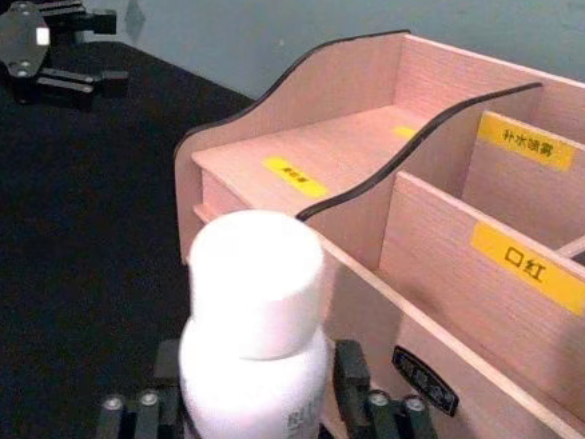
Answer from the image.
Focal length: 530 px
[INFO] distance from camera to the spot at pixel (444, 350): 7.5 inches
[INFO] depth gap the spot at pixel (67, 231) vs the spot at pixel (533, 152): 4.4 inches
[INFO] measured distance the spot at pixel (55, 379) to the spot at pixel (67, 231): 5.6 inches
